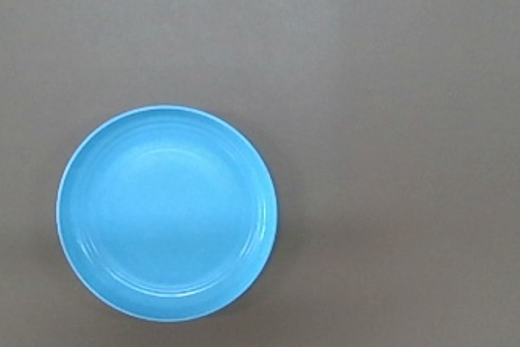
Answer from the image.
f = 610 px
The blue plate at 169,213 measures 197 mm across.
The estimated depth of the blue plate at 169,213 from the camera is 561 mm.
